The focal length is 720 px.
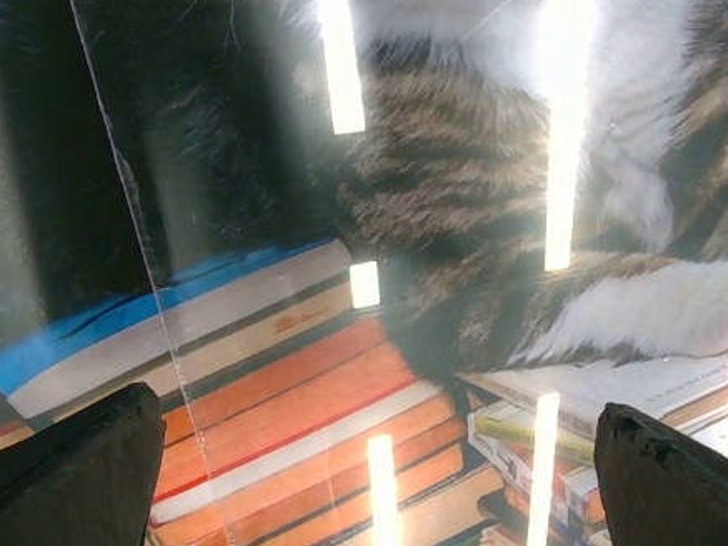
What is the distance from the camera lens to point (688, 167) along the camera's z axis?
171mm

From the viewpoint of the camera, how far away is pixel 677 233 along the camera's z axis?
0.179 m

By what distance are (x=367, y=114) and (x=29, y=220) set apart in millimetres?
71

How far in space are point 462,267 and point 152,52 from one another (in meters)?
0.081

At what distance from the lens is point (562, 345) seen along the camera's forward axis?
0.612ft

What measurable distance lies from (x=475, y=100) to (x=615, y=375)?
0.090m

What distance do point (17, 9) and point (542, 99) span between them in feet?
0.336

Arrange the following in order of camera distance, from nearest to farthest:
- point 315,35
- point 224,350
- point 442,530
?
1. point 315,35
2. point 224,350
3. point 442,530

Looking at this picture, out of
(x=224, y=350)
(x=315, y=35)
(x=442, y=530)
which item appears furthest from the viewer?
(x=442, y=530)

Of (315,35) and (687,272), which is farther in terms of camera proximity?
(687,272)

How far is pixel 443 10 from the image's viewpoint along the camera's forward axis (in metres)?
0.145

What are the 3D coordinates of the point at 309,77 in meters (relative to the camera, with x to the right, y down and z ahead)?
(-0.011, -0.038, 0.145)

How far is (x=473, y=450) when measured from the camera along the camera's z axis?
19.7cm

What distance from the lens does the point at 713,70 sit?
6.37 inches

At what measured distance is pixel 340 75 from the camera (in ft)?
0.479

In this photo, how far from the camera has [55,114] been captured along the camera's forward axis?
0.139 m

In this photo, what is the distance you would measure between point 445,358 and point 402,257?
3.2 cm

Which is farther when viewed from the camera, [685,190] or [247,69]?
[685,190]

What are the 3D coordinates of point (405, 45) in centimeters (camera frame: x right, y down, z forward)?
(0.9, -4.5, 14.6)

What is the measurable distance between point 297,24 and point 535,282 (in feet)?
0.269

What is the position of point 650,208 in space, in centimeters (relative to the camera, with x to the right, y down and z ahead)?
(7.0, -1.6, 17.4)

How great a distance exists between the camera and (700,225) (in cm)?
17.9

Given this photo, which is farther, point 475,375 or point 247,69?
point 475,375
